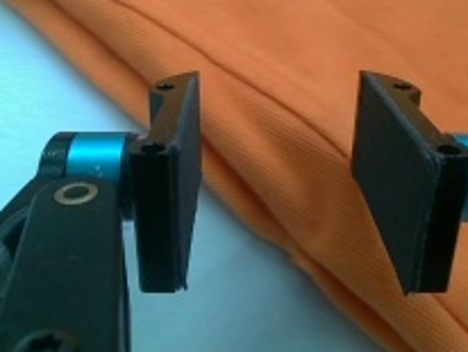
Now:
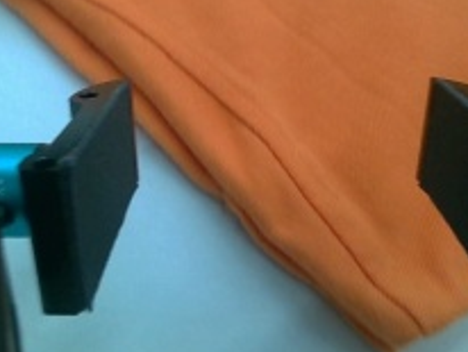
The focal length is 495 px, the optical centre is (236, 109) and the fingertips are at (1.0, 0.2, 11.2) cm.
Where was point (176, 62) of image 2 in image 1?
[219, 65]
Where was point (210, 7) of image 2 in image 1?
out of view
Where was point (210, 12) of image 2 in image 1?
[253, 2]
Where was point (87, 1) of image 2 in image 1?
out of view
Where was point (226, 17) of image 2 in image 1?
[272, 7]
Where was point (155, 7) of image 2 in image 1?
out of view
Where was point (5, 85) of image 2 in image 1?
[10, 107]
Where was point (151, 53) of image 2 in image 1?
[185, 56]
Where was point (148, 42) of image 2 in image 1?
[181, 43]
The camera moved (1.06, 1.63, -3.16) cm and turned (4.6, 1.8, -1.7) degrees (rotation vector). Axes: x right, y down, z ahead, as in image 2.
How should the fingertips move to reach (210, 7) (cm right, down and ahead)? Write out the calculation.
Match in image 1: out of view, so can't triangulate
Estimated depth ≈ 18.6 cm
Right of the camera = (x - centre x) × depth / focal length = (210 - 236) × 18.6 / 495 = -1.0 cm
Down from the camera = (y - centre y) × depth / focal length = (7 - 109) × 18.6 / 495 = -3.8 cm
From the fingertips = (right, down, depth) - fingertips = (-1.0, -3.8, 18.6) - (1.0, 0.2, 11.2) = (-2.0, -4.0, 7.4) cm
If I closed now, would that point be between the fingertips? no
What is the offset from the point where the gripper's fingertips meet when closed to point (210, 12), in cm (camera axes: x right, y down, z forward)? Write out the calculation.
Match in image 1: (253, 2)
Lens distortion: small
Without the rotation = (253, 2) rotated by (-4.6, -1.8, 1.7) degrees = (240, 43)
Shift in y = 43 - 12 = 31 px
Pixels from centre = 43 - 109 = -66 px
Depth = (focal length × move down - pixels from centre × move ahead) / shift = (495 × 1.63 - (-66) × (-3.16)) / 31 = (806.85 - 208.56) / 31 = 598.29 / 31 = 19.3 cm
Right of the camera = (x - centre x) × depth / focal length = (210 - 236) × 19.3 / 495 = -1.0 cm
Down from the camera = (y - centre y) × depth / focal length = (12 - 109) × 19.3 / 495 = -3.8 cm
From the fingertips = (right, down, depth) - fingertips = (-1.0, -3.8, 19.3) - (1.0, 0.2, 11.2) = (-2.0, -4.0, 8.1) cm
If I closed now, would that point be between the fingertips? no
